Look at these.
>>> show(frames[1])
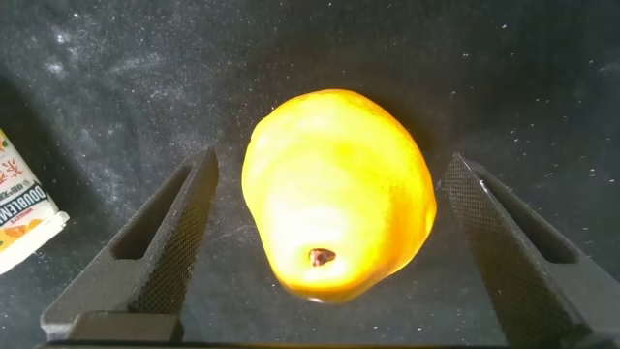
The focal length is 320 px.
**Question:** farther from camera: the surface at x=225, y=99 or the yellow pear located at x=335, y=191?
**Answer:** surface at x=225, y=99

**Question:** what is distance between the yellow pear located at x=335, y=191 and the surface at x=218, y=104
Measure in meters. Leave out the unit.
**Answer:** 0.065

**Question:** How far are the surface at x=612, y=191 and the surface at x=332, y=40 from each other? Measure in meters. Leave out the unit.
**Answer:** 0.138

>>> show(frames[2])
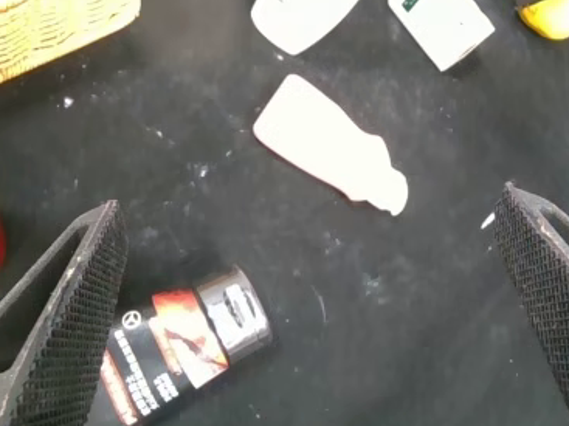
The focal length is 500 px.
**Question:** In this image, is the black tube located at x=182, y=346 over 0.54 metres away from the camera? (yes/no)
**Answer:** no

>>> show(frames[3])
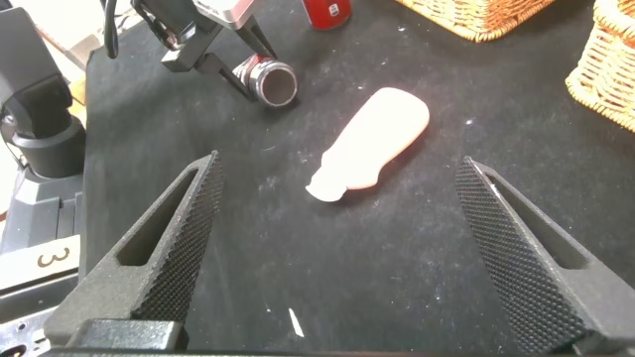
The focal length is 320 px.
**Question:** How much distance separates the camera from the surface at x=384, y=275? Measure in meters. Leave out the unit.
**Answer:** 0.228

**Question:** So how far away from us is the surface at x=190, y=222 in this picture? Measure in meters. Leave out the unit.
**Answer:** 0.099

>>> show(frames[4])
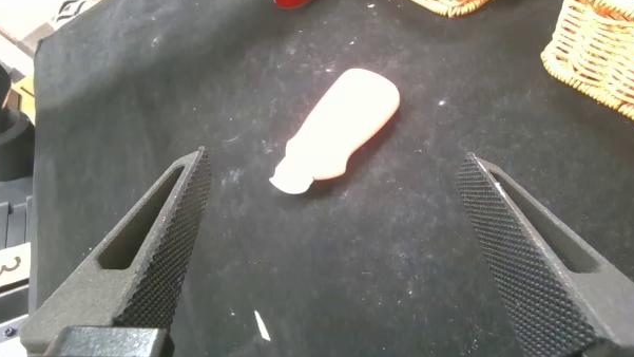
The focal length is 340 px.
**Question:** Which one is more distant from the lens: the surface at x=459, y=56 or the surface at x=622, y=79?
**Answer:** surface at x=459, y=56

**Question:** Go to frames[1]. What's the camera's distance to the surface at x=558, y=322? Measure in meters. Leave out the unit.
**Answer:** 0.065

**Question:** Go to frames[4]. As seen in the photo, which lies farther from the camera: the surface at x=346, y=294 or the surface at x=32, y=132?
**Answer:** surface at x=32, y=132

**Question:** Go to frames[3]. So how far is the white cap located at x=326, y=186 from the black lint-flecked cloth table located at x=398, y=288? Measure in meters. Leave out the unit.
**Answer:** 0.093

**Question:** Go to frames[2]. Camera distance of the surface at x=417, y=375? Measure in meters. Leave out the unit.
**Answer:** 0.330

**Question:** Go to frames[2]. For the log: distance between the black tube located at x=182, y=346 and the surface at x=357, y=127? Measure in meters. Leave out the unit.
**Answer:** 0.199

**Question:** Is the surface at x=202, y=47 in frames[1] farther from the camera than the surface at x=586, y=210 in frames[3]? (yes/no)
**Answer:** no

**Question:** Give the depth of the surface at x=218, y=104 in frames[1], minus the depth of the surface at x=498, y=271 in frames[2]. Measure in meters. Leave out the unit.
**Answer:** -0.266

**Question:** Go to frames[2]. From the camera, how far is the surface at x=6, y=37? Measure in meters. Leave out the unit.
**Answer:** 0.264

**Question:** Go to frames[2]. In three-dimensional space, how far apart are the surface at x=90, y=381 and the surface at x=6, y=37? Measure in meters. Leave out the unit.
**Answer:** 0.239

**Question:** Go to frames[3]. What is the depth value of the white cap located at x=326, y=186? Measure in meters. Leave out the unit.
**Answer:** 0.261

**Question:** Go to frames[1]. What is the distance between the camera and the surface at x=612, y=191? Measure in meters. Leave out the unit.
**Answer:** 0.136

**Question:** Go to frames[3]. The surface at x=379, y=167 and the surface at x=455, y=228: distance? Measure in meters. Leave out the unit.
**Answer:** 0.073

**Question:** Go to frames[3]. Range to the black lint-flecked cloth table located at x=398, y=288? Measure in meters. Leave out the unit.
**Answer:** 0.220

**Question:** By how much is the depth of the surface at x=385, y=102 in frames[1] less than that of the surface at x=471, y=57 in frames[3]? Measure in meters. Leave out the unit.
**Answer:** 0.184

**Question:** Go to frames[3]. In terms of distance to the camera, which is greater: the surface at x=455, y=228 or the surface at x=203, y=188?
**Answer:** surface at x=455, y=228

